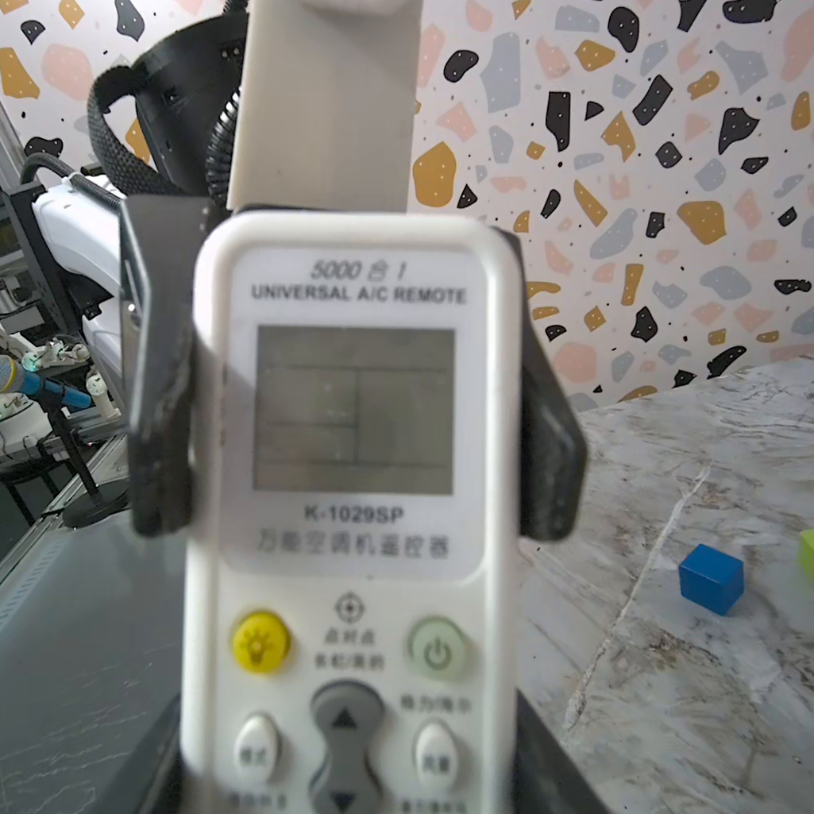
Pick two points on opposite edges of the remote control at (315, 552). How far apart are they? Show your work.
Real span: about 4.7 cm
Endpoints: (187, 550), (515, 556)
Apparent span = sqrt((515 - 187)^2 + (556 - 550)^2) = 328 px
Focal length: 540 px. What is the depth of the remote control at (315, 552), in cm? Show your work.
Depth = focal length * real span / apparent span = 540 * 4.7 / 328 = 7.7 cm
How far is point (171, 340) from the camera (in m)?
0.08
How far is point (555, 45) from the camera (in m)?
0.58
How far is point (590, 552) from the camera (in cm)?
48.0
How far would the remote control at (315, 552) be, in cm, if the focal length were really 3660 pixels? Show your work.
Depth = focal length * real span / apparent span = 3660 * 4.7 / 328 = 52.4 cm
